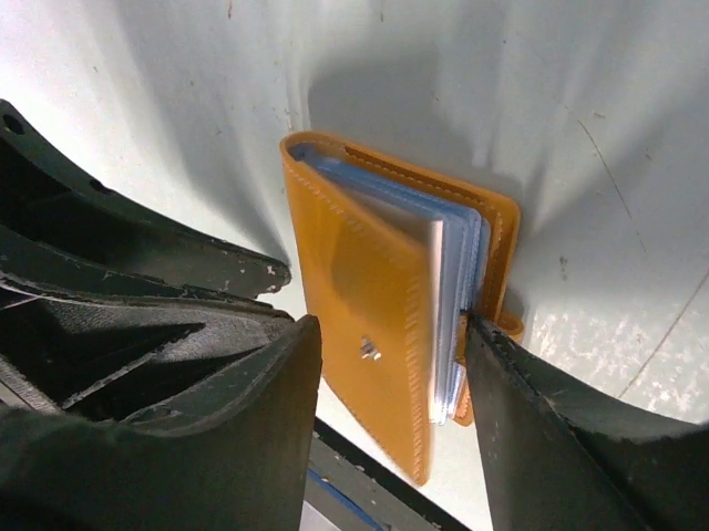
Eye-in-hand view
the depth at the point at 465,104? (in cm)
11.7 centimeters
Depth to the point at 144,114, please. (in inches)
8.8 inches
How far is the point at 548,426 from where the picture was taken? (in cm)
6.5 centimeters
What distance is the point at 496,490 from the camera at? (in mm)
98 millimeters
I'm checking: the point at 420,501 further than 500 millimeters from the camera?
no
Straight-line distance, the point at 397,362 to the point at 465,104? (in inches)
2.9 inches
